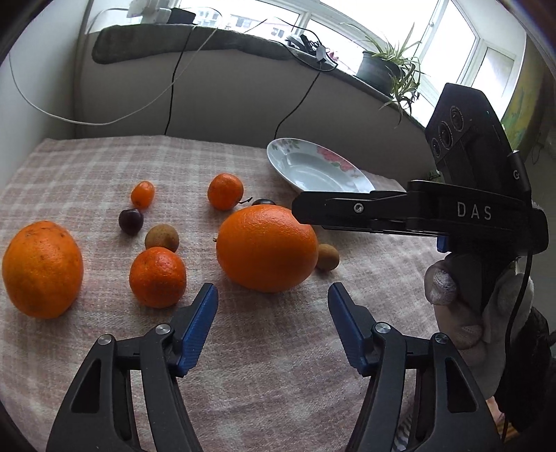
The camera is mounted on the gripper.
What's the actual width across the big orange @ [265, 251]? Give it in inches. Use a full sentence.
Answer:
A grasp on the big orange @ [265, 251] requires a jaw opening of about 2.7 inches.
How much distance lies between the white flowered plate @ [308, 165] and the big orange @ [265, 251], point to point? Give it in inches. Use a full sentence.
Answer:
The vector from the white flowered plate @ [308, 165] to the big orange @ [265, 251] has a length of 9.7 inches.
The white flowered plate or the big orange @ [265, 251]: which one is nearer the camera? Use a full sentence.
Answer:
Of the white flowered plate and the big orange @ [265, 251], the shallower in depth is the big orange.
